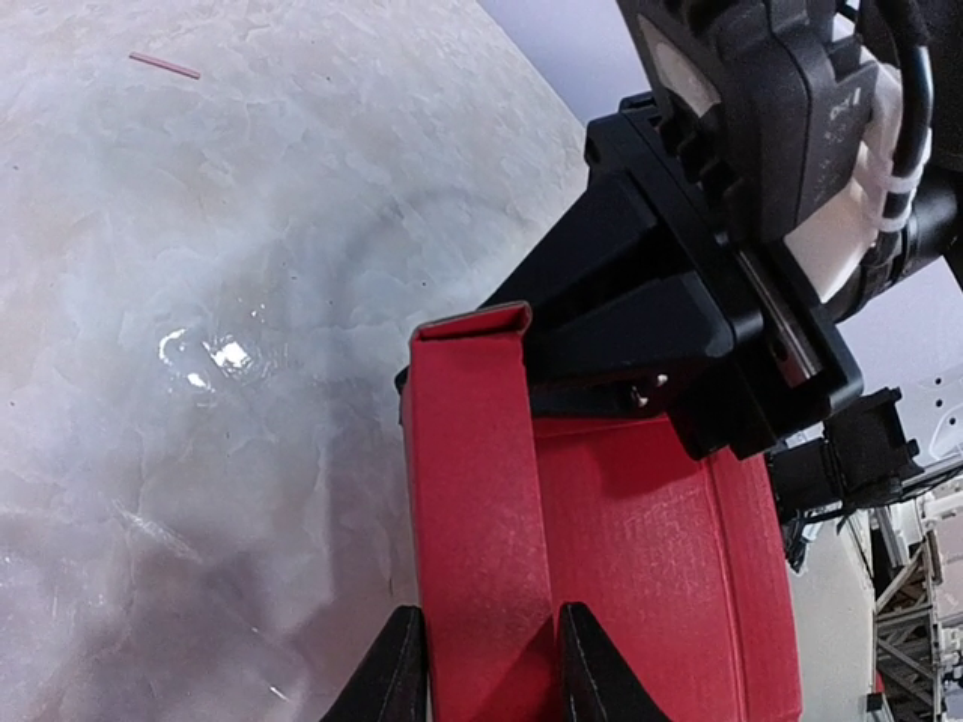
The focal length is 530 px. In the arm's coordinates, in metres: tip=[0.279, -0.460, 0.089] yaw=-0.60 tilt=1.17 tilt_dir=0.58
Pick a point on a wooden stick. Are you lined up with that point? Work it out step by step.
Wooden stick: at (136, 56)
Spot straight below the gripper: (489, 624)
Offset right in the image ≈ -0.134 m
Offset up in the image ≈ 0.198 m
Image right, in the arm's axes = (cos(yaw), sin(yaw)) = (cos(-0.60), sin(-0.60)) = (0.825, -0.565)
Image up, in the arm's axes = (-sin(yaw), cos(yaw)) = (0.565, 0.825)
Move = offset right · image right + offset up · image up = -0.134 · (0.825, -0.565) + 0.198 · (0.565, 0.825) = (0.001, 0.239) m
New position = tip + move = (0.279, -0.460) + (0.001, 0.239) = (0.280, -0.221) m
Length of the move = √(0.001² + 0.239²) = 0.239 m
Lined up (within 0.02 m)? 0.239 ≥ 0.02, so no
